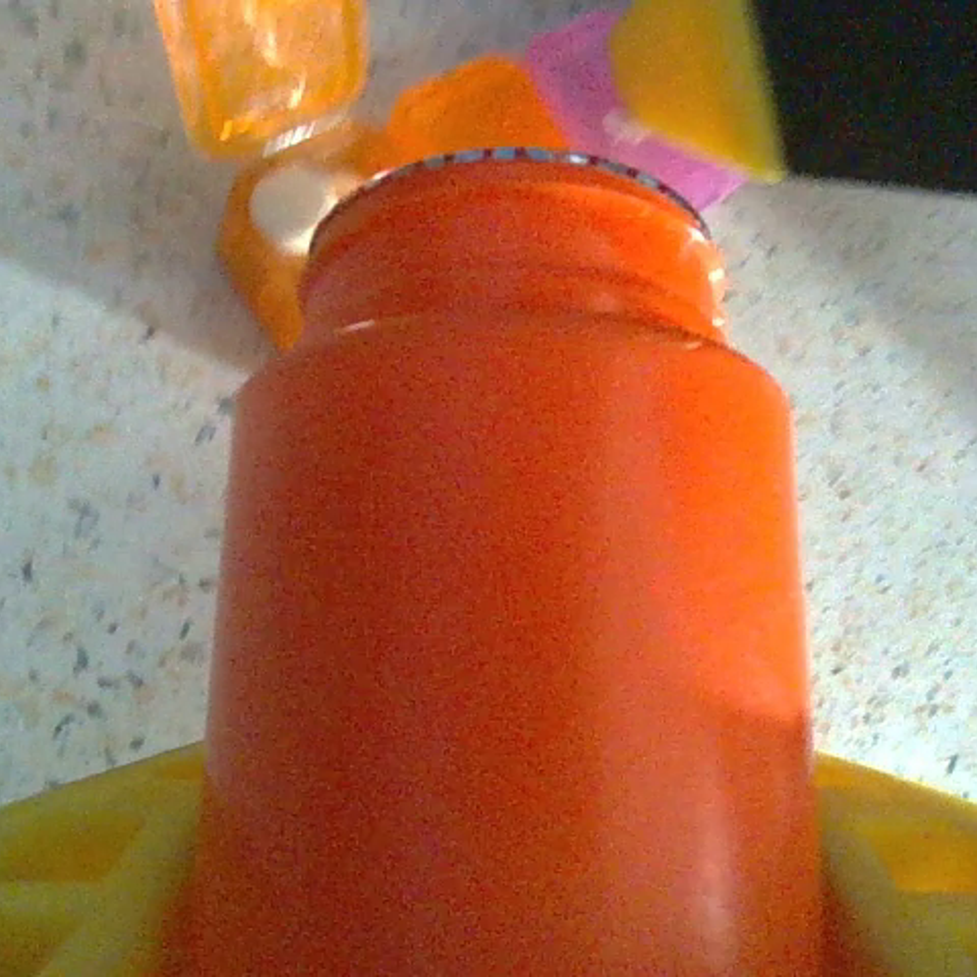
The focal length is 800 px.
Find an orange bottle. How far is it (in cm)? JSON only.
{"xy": [499, 611], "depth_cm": 5.2}
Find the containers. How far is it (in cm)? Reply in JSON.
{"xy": [448, 102], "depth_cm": 12.3}
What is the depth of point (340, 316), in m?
0.066
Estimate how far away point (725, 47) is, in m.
0.106
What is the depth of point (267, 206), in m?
0.109
